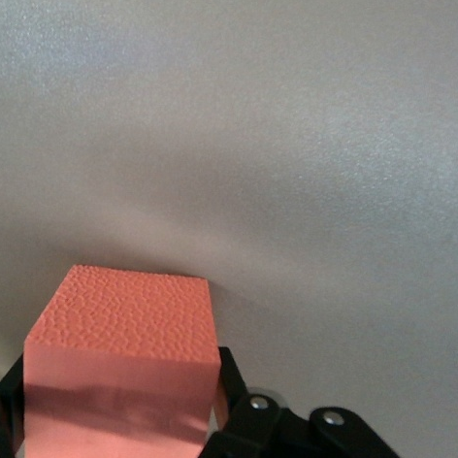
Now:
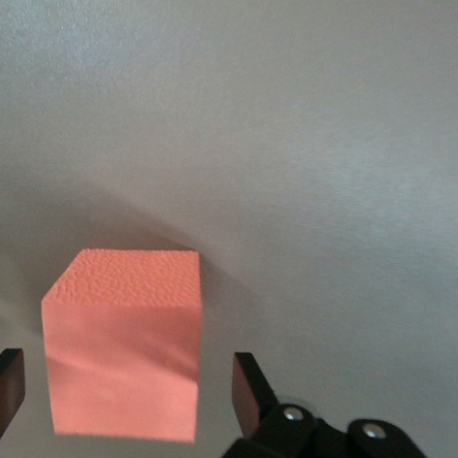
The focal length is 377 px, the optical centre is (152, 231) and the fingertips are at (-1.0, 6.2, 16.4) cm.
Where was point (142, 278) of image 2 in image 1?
[146, 314]
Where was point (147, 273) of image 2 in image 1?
[151, 306]
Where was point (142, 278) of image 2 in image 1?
[146, 313]
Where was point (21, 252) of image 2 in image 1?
[15, 305]
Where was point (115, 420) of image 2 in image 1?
out of view
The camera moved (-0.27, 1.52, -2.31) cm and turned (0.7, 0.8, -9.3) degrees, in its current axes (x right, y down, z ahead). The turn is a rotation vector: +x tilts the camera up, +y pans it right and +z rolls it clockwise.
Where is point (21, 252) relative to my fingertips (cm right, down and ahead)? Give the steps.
Same point in image 1: (15, 305)
Lens distortion: small
With the camera's turn undone = (15, 305) rotated by (-0.7, -0.8, 9.3) degrees = (-2, 286)
Disparity in y = 286 − 252 = 34 px
Pixels from centre = 286 − 231 = 55 px
Depth = (focal length × move down − pixels from centre × move ahead) ÷ disparity = (377 × 1.52 − 55 × (-2.31)) ÷ 34 = (573.04 − (-127.05)) ÷ 34 = 700.09 ÷ 34 = 20.6 cm
Right of the camera = (x − centre x) × depth ÷ focal length = (21 − 152) × 20.6 ÷ 377 = -7.2 cm
Down from the camera = (y − centre y) × depth ÷ focal length = (252 − 231) × 20.6 ÷ 377 = 1.1 cm
From the fingertips = (right, down, depth) − fingertips = (-7.2, 1.1, 20.6) − (-1.0, 6.2, 16.4) = (-6.2, -5.1, 4.2) cm
If I closed now, would that point be between the fingertips? no
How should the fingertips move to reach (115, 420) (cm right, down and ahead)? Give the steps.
Same point in image 1: out of view, so can't triangulate
Depth ≈ 15.0 cm
Right of the camera = (x − centre x) × depth ÷ focal length = (115 − 152) × 15.0 ÷ 377 = -1.5 cm
Down from the camera = (y − centre y) × depth ÷ focal length = (420 − 231) × 15.0 ÷ 377 = 7.5 cm
From the fingertips = (right, down, depth) − fingertips = (-1.5, 7.5, 15.0) − (-1.0, 6.2, 16.4) = (-0.5, 1.3, -1.4) cm
If I closed now, would that point be between the fingertips? maybe
